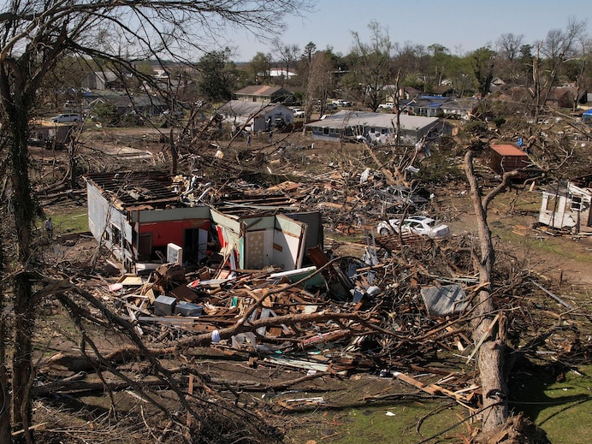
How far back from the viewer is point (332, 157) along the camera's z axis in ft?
118

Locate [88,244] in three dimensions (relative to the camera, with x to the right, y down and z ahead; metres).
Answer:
(-7.01, 0.75, 18.99)

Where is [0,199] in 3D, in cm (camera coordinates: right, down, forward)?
(-318, -24, 598)

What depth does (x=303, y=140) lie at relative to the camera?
45.6 metres

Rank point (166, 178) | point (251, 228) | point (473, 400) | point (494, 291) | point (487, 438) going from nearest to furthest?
point (487, 438) < point (473, 400) < point (494, 291) < point (251, 228) < point (166, 178)

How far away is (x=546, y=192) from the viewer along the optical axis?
76.7 feet

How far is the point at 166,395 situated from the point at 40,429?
2.46m

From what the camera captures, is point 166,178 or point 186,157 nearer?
point 166,178

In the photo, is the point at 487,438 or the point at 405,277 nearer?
the point at 487,438

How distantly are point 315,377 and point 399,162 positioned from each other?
17963 mm

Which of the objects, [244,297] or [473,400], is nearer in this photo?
[473,400]

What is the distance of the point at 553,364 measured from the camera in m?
11.7

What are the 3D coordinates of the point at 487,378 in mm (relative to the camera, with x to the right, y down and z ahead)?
(3088, 2556, 9651)

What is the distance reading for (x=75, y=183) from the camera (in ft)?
87.0

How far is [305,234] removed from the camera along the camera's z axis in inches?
562

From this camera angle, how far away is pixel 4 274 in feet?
20.4

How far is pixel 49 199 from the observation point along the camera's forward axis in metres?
25.1

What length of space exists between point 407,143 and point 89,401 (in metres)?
29.3

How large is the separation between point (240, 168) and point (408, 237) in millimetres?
12737

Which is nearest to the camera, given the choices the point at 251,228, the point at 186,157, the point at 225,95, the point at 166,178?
the point at 251,228

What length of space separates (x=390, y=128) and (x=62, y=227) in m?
26.1

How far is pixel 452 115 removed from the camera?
62.1 meters

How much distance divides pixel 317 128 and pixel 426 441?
39.0 m
